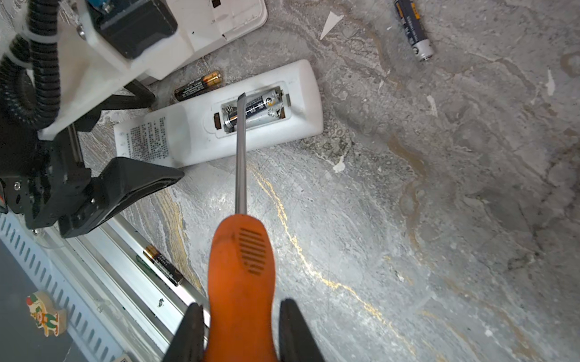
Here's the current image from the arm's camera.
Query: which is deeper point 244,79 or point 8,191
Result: Point 8,191
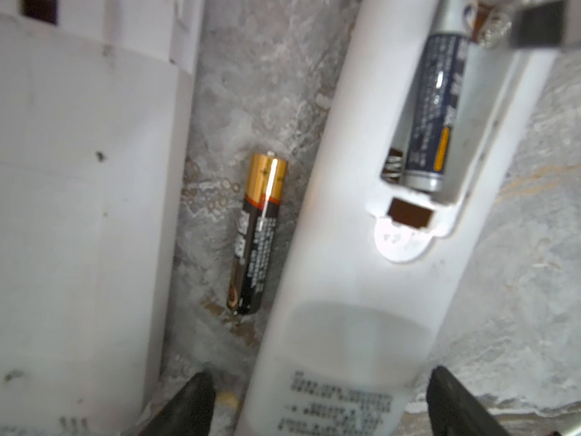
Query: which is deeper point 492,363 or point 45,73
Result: Point 492,363
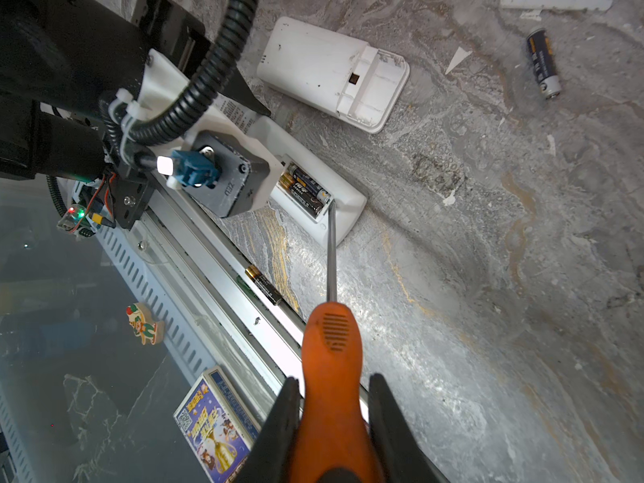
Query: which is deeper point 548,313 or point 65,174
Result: Point 65,174
